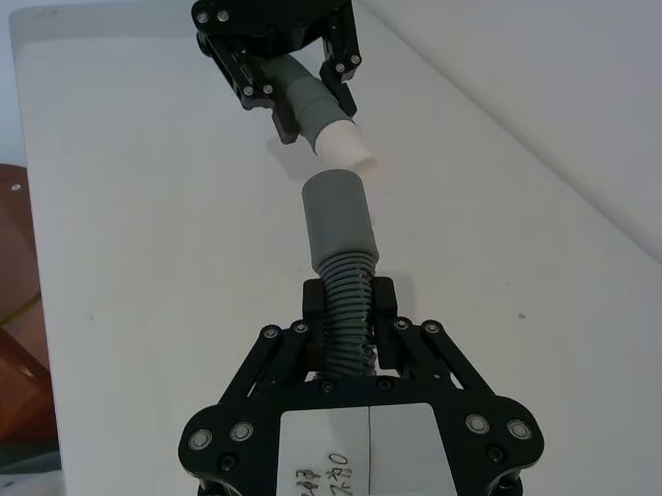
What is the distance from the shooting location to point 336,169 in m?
0.183

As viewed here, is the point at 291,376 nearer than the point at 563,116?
Yes

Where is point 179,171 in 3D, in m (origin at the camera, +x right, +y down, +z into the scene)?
(-0.144, -0.072, 0.379)

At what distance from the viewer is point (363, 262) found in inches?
6.62

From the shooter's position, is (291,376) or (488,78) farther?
(488,78)

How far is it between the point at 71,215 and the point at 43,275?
0.199 ft

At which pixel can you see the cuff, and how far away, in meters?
[336, 223], 0.173 meters

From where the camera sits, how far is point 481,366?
0.277 m

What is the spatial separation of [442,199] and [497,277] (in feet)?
0.284

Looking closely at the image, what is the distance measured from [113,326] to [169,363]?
2.09 inches

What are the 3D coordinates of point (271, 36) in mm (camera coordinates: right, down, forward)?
(-30, -103, 197)

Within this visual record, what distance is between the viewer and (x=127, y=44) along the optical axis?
505 millimetres

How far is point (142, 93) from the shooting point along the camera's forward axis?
0.448 m

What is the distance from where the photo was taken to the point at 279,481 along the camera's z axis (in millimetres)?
93

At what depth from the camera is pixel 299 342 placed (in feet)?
0.481

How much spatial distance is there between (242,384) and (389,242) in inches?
8.86

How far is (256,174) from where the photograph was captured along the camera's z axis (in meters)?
0.379

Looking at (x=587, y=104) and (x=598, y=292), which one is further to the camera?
(x=587, y=104)
